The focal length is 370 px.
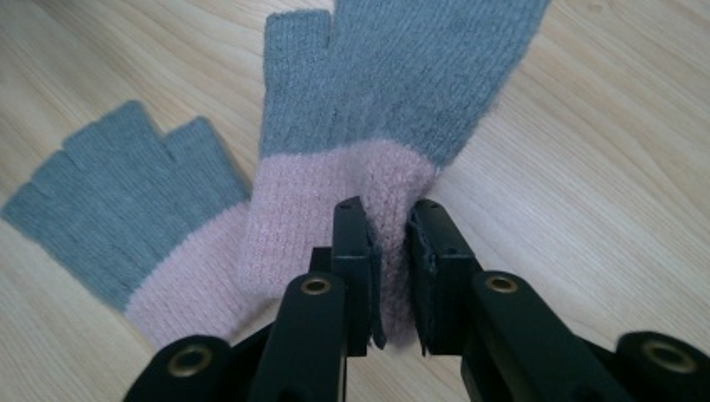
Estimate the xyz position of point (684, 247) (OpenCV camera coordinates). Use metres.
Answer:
(0.183, 0.026, 0.200)

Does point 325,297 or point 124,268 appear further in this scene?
point 124,268

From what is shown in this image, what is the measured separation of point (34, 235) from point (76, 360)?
72 mm

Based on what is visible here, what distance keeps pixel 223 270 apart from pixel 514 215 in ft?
0.523

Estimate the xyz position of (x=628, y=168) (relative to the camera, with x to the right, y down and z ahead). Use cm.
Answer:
(16.1, -1.9, 21.2)

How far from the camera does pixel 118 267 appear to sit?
188 mm

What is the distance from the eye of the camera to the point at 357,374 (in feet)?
0.603

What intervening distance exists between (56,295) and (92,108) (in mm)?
110

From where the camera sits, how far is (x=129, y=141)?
8.25 inches

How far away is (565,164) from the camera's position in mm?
212

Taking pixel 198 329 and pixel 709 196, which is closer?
pixel 198 329

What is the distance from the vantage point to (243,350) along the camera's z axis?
0.204ft

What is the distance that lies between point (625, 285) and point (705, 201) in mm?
72

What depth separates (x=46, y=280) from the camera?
19.4cm

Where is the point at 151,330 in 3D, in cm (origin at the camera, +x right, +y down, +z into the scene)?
(-10.1, 6.5, 18.0)

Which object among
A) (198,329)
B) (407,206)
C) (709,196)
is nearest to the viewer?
(407,206)

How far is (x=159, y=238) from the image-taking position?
0.622 ft

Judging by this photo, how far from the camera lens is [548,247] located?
200 mm

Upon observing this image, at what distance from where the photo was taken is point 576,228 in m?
0.203

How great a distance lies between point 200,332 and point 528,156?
203 mm

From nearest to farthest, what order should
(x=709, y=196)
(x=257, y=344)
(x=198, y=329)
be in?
(x=257, y=344), (x=198, y=329), (x=709, y=196)

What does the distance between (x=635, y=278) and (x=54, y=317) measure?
31.1 centimetres

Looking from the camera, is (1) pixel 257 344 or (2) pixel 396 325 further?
(2) pixel 396 325
